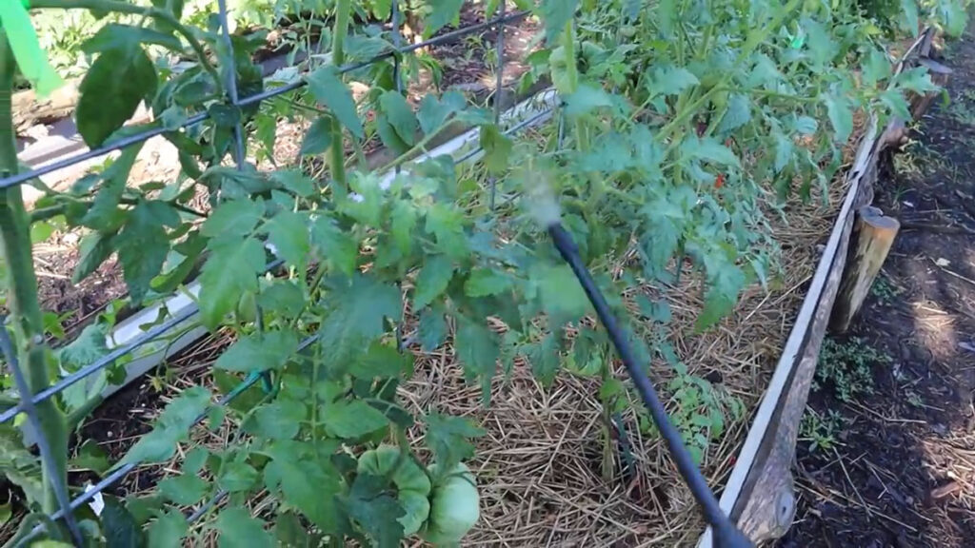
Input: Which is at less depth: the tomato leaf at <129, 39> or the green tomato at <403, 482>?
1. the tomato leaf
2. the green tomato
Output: 1.
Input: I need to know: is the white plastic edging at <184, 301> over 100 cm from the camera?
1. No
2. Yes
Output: 2.
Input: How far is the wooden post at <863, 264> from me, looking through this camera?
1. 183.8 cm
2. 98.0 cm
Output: 1.
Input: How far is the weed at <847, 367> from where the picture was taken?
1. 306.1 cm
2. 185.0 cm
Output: 2.
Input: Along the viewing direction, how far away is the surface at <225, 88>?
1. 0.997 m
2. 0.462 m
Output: 1.
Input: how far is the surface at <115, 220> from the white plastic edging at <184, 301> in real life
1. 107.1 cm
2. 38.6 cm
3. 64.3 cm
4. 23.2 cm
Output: 3.
